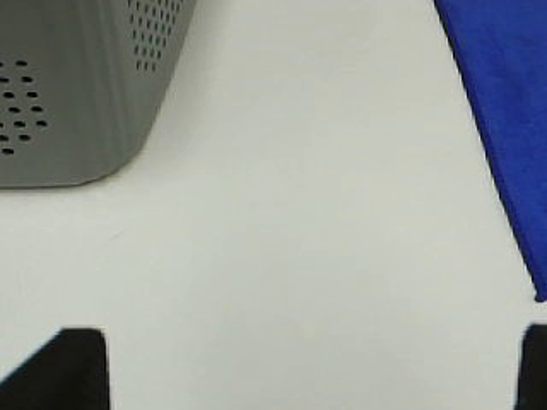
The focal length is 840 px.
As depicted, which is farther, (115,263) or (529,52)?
(529,52)

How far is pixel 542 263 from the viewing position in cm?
42.9

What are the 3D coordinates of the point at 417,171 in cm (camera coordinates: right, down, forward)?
(8.1, -1.9, 47.0)

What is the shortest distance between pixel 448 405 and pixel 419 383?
0.053 feet

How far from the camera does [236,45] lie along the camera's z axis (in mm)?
536

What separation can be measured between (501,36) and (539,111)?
0.068m

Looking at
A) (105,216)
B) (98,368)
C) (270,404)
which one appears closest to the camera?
(98,368)

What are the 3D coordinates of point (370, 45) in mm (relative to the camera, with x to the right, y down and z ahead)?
(62, -103, 534)

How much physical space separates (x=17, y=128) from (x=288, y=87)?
0.166 m

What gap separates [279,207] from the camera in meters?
0.456

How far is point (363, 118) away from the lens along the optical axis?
1.624ft

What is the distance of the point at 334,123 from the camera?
0.492 meters

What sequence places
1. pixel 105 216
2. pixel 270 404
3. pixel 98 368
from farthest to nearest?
pixel 105 216
pixel 270 404
pixel 98 368

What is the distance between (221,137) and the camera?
0.487 m

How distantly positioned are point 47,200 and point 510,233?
0.814 ft

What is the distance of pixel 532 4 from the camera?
21.84 inches

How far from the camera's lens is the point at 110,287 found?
1.400 ft

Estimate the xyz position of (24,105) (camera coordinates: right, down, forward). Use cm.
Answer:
(-11.8, -4.8, 40.6)

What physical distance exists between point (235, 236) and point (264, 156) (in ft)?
0.190

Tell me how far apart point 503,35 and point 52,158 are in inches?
11.50

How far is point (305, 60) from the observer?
20.71 inches

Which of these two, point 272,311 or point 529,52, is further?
point 529,52

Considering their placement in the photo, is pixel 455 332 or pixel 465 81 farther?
pixel 465 81
